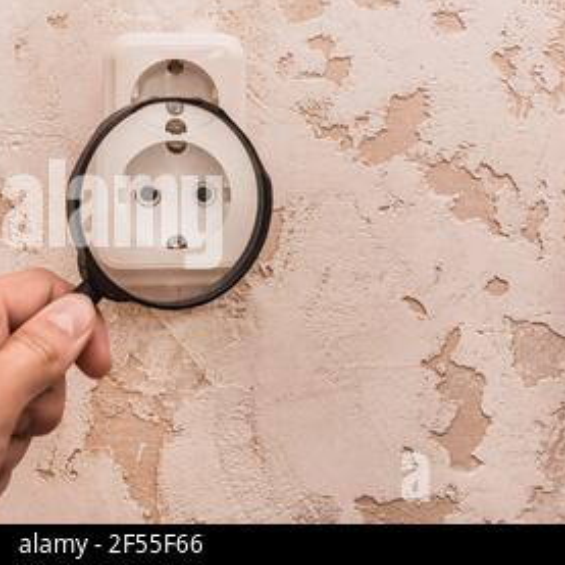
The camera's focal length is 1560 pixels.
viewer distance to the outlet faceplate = 76.1 cm
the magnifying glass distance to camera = 75.3 cm
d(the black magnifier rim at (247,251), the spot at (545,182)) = 15.6 cm
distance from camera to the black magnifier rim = 73.8 cm
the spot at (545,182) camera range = 76.8 cm
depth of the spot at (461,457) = 77.4 cm
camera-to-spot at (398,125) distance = 76.8 cm
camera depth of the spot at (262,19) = 76.6 cm
